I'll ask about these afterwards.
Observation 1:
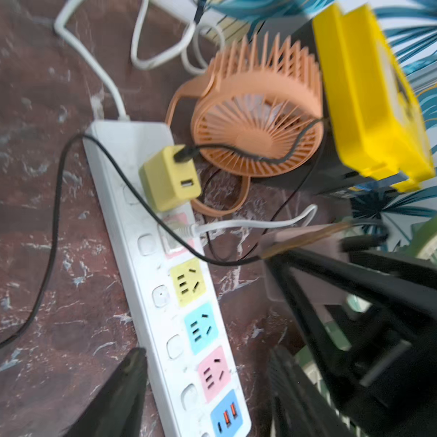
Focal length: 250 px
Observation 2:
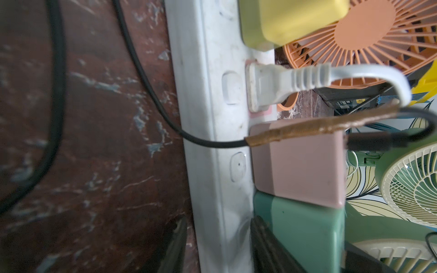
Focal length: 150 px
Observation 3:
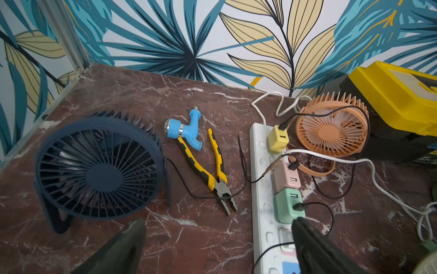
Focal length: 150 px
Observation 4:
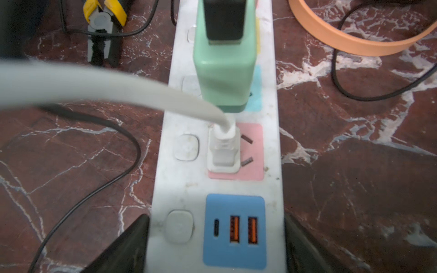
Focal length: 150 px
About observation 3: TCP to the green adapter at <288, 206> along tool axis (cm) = 9.9
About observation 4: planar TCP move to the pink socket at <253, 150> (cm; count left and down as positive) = (-2.3, -3.8)
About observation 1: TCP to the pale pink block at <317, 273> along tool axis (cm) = 4.0
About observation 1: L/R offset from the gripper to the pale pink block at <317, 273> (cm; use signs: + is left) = -5.8
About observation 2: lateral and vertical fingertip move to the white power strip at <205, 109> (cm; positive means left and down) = (+0.7, -6.4)
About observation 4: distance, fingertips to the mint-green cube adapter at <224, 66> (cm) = 8.4
